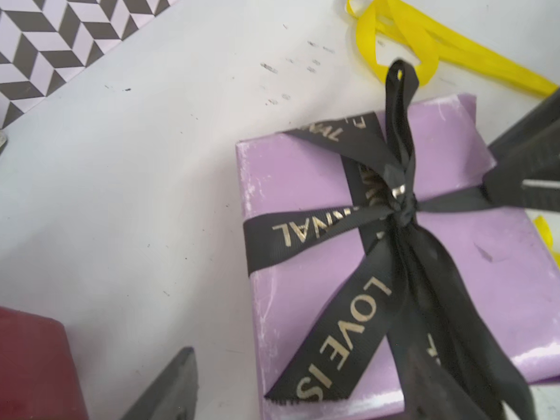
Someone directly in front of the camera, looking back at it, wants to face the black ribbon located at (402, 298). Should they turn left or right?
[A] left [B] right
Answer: [A]
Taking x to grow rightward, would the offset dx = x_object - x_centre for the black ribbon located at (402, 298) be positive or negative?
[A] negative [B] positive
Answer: [B]
